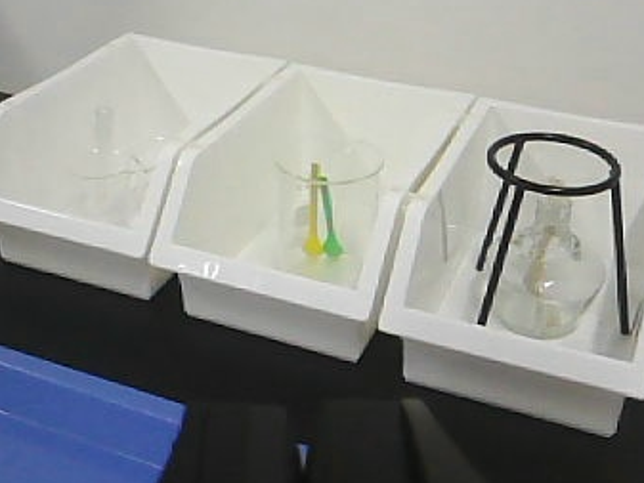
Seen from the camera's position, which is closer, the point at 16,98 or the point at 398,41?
the point at 16,98

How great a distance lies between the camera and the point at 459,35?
76.7 cm

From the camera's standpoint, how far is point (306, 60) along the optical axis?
0.832m

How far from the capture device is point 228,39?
0.853 metres

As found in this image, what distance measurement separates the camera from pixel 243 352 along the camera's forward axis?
0.621 meters

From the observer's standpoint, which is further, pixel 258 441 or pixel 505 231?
pixel 505 231

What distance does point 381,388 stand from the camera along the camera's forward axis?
59.4cm

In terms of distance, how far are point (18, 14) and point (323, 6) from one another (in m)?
0.332

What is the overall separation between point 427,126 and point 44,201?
0.301m

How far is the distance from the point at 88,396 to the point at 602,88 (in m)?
0.459

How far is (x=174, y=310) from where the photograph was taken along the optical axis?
66.0 cm

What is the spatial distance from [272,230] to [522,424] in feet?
0.866

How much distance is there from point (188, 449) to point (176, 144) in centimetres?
54.4

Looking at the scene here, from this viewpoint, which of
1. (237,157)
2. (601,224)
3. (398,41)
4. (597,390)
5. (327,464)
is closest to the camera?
(327,464)

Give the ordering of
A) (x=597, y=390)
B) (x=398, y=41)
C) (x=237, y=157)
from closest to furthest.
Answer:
(x=597, y=390) < (x=237, y=157) < (x=398, y=41)

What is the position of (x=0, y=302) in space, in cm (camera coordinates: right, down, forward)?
(-22.7, 4.4, 66.5)

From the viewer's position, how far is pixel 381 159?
29.49 inches

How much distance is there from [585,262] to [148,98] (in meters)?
0.400

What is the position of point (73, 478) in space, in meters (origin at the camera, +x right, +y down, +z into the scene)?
(-0.137, 0.131, 0.521)

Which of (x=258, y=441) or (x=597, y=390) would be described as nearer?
(x=258, y=441)

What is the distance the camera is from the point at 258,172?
715 mm

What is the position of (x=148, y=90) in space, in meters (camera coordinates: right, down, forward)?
(-0.151, -0.131, 0.814)

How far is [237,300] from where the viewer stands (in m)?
0.622
